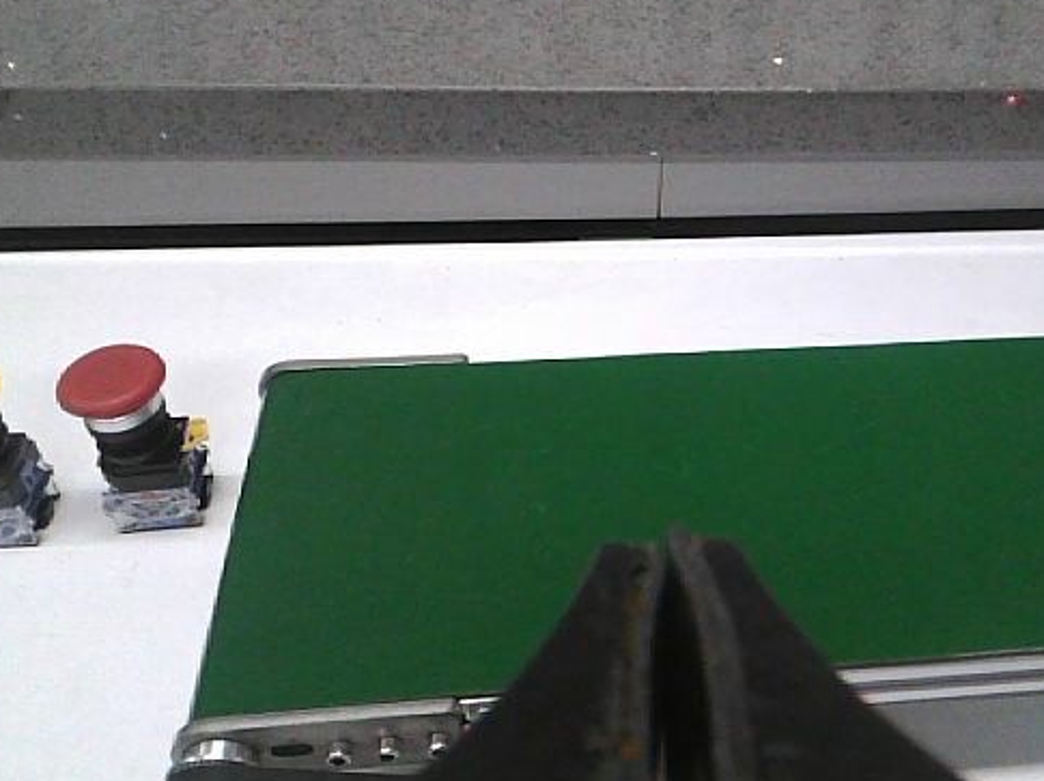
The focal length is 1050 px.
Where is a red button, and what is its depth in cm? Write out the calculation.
Location: (113, 381)
Edge pixels: (59, 381), (162, 381)
Span in the image = 162 - 59 = 103 px
Real span ≈ 3.8 cm
Depth = focal length * real span / span in the image = 1050 * 3.8 / 103 = 38.7 cm
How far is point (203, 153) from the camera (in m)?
0.56
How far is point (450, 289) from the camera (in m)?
0.57
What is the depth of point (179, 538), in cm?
44.0
